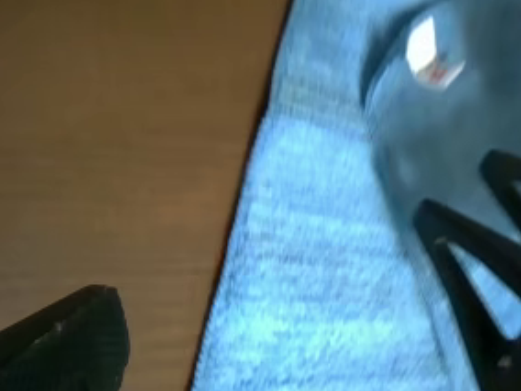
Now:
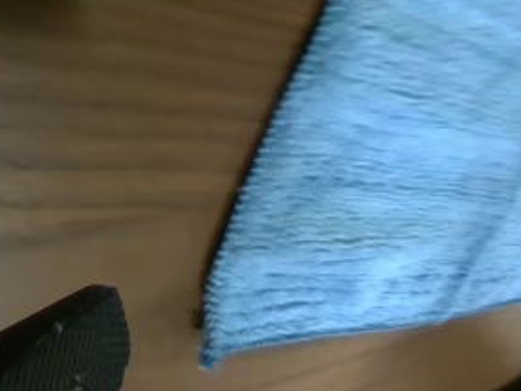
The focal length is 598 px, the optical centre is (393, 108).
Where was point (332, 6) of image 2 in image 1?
[229, 251]
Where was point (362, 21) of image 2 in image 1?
[256, 255]
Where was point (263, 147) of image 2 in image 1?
[198, 367]
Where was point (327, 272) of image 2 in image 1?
out of view
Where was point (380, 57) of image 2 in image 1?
[279, 278]
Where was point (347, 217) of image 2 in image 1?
out of view
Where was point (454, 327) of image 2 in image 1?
out of view
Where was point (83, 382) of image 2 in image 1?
on the gripper
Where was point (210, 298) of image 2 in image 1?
out of view
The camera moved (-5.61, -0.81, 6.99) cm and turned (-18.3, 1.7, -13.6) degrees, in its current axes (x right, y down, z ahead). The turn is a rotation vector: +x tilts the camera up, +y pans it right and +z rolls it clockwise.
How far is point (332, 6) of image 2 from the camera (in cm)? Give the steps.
In image 1: (229, 251)
Lens distortion: small
With the camera's turn undone = (229, 251) rotated by (18.3, -1.7, 13.6) degrees = (206, 15)
Disparity in x = 206 - 332 = -126 px
Pixels from centre = 206 - 393 = -187 px
Depth = (focal length * move right - pixels from centre * move ahead) / disparity = (598 * (-5.61) - (-187) * 6.99) / (-126) = (-3354.78 - (-1307.13)) / (-126) = -2047.65 / (-126) = 16.3 cm
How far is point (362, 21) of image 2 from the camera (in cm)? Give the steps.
In image 1: (256, 255)
Lens distortion: small
With the camera's turn undone = (256, 255) rotated by (18.3, -1.7, 13.6) degrees = (232, 25)
Disparity in x = 232 - 362 = -130 px
Pixels from centre = 232 - 393 = -161 px
Depth = (focal length * move right - pixels from centre * move ahead) / disparity = (598 * (-5.61) - (-161) * 6.99) / (-130) = (-3354.78 - (-1125.39)) / (-130) = -2229.39 / (-130) = 17.1 cm
